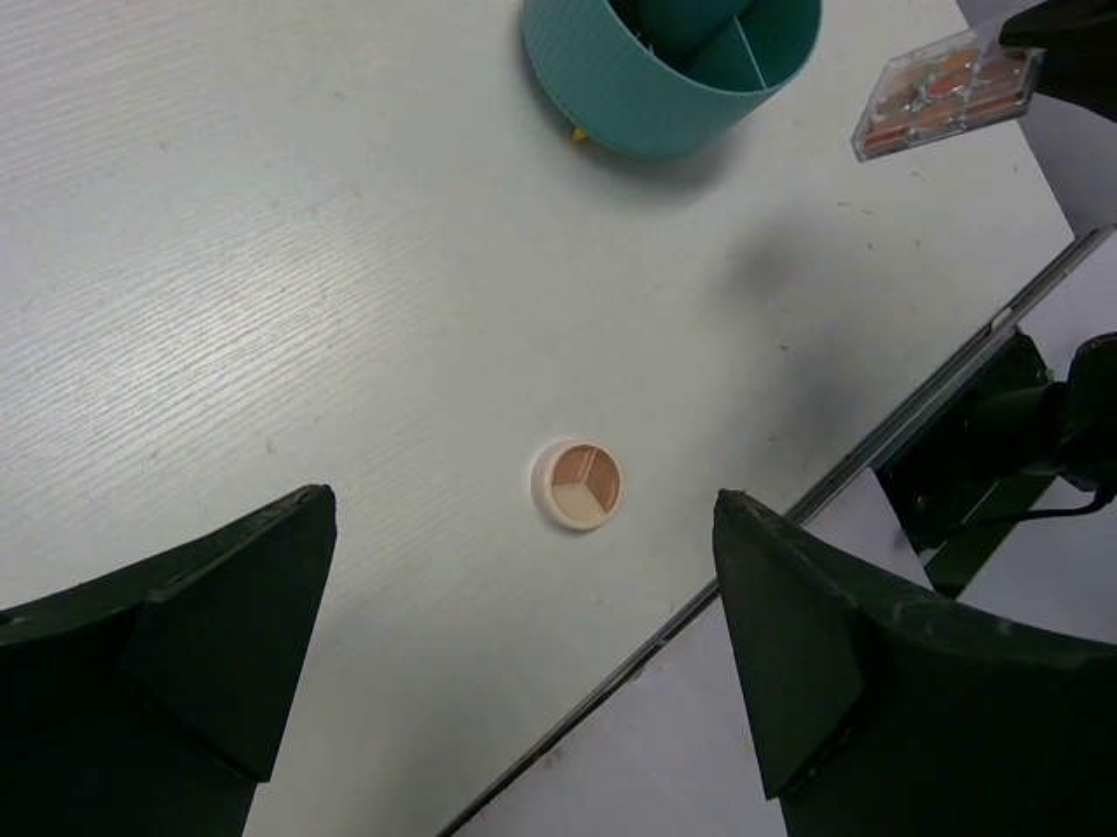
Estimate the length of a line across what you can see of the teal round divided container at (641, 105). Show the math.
True size ≈ 13.4 cm
Edge pixels: (540, 79), (789, 79)
Size in pixels = 789 - 540 = 249 px
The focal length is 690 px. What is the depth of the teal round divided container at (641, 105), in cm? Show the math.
Distance = focal length × true size / size in pixels = 690 × 13.4 / 249 = 37.1 cm
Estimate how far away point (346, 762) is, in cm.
32.2
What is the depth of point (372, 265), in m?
0.354
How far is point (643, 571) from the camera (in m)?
0.394
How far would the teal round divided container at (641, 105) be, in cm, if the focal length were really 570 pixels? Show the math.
Distance = focal length × true size / size in pixels = 570 × 13.4 / 249 = 30.7 cm
